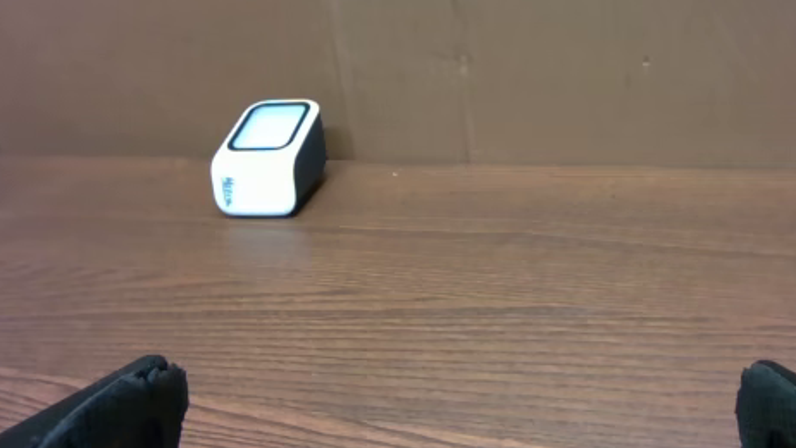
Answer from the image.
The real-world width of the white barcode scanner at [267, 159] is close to 11 centimeters.
